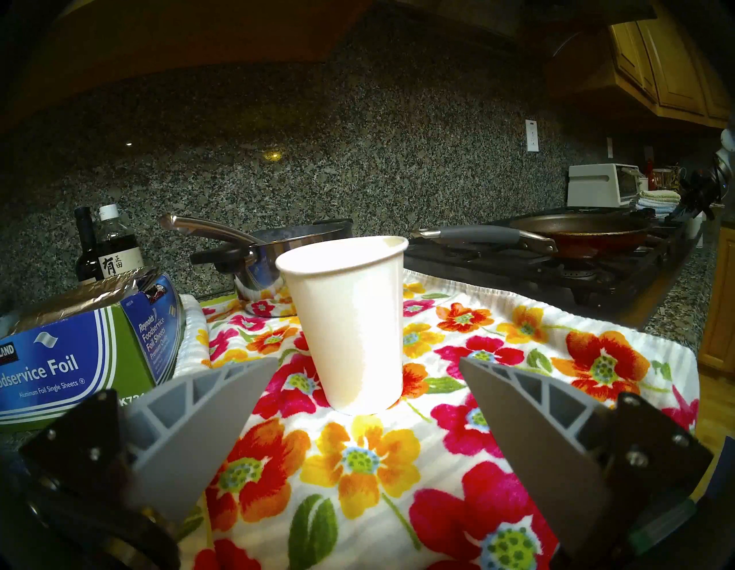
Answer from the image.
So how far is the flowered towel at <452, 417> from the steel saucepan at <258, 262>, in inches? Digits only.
11.3

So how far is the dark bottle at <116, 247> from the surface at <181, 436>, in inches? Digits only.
18.8

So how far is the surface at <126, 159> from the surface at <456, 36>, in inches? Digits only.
35.4

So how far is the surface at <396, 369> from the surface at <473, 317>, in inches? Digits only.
6.0

